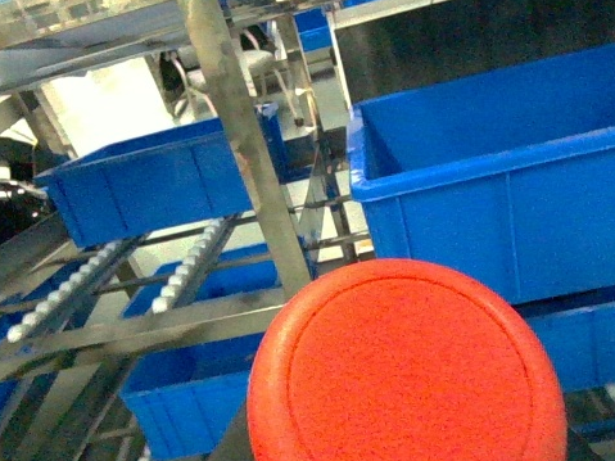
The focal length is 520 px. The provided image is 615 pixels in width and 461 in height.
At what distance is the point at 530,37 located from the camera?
2.318 ft

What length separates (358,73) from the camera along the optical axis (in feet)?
2.461

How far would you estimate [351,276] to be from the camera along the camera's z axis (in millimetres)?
70

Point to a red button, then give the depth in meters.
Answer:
(408, 397), 0.063 meters

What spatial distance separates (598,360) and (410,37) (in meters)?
0.604

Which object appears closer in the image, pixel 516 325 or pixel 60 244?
pixel 516 325

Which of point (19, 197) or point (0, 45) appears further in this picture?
point (19, 197)

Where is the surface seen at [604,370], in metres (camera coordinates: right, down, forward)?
(0.492, 0.233, 0.844)

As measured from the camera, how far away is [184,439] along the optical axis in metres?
0.982

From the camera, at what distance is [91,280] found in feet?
3.140

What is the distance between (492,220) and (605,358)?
1.800 ft

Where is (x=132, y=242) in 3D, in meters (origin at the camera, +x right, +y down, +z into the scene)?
(-0.370, 0.023, 1.127)

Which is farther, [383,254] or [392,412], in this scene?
[383,254]

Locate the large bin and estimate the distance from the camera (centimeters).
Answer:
(551, 188), 43.8 centimeters

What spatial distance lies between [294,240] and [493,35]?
41.0cm

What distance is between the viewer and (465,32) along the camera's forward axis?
0.712 metres

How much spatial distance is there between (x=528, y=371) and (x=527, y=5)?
2.483 ft

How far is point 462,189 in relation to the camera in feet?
1.457

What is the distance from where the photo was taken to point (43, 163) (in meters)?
1.280
